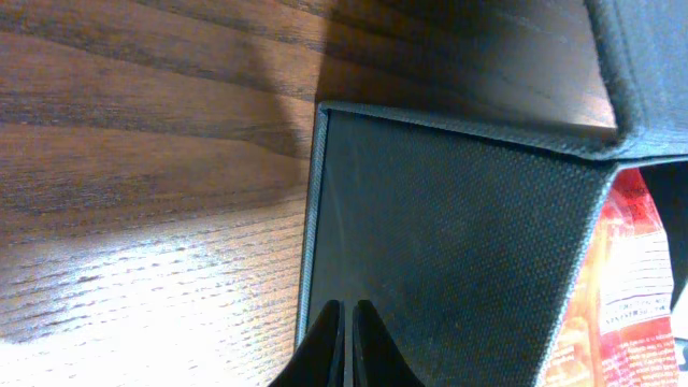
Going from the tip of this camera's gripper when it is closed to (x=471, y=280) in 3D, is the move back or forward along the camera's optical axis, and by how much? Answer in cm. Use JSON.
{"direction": "back", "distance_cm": 2.2}

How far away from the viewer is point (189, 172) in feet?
0.309

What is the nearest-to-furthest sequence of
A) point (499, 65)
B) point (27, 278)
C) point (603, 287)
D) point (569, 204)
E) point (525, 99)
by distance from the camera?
point (569, 204), point (27, 278), point (603, 287), point (499, 65), point (525, 99)

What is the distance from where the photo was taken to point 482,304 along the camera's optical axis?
71mm

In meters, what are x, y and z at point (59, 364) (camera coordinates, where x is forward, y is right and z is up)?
(0.089, -0.074, -0.044)

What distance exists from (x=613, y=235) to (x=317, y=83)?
10.3 cm

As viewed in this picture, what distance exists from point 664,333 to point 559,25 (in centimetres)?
15.2

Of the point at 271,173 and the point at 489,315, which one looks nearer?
the point at 489,315

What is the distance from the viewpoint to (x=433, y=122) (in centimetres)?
7.7

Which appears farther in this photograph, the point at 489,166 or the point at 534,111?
the point at 534,111

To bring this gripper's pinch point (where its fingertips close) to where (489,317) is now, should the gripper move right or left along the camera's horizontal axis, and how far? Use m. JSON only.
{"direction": "right", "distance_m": 0.030}

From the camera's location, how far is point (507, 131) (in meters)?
0.064

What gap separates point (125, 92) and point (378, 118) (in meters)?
0.061

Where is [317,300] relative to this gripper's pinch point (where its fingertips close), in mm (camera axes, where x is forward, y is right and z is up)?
(30, -10, -4)

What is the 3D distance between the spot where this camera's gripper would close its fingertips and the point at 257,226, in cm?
4.0

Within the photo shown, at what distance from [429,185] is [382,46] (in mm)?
63

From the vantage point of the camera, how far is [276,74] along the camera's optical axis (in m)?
0.100

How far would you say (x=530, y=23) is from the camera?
16.7cm

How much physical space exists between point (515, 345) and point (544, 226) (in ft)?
0.079

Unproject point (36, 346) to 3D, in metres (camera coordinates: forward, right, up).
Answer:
(0.085, -0.077, -0.037)

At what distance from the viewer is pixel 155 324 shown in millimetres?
101

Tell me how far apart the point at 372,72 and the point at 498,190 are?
71mm

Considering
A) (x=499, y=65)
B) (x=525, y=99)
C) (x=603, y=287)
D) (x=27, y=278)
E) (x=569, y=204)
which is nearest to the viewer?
(x=569, y=204)

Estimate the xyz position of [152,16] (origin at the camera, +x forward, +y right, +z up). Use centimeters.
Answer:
(7.9, -4.5, 4.0)

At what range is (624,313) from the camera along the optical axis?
0.111 m

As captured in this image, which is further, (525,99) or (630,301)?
(525,99)

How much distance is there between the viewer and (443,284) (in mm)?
79
